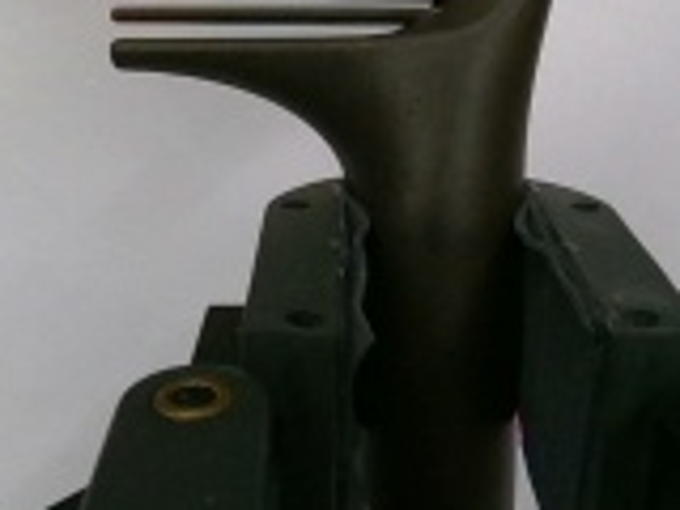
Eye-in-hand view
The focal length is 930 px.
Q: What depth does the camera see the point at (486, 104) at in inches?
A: 3.7
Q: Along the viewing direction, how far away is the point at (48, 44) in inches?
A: 8.6
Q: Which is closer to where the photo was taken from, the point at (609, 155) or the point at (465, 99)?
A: point at (465, 99)
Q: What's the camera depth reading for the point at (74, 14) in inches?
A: 8.7
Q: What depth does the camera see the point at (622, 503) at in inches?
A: 3.1
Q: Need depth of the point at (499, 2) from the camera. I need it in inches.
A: 3.7
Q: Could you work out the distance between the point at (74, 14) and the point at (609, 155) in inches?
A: 5.1
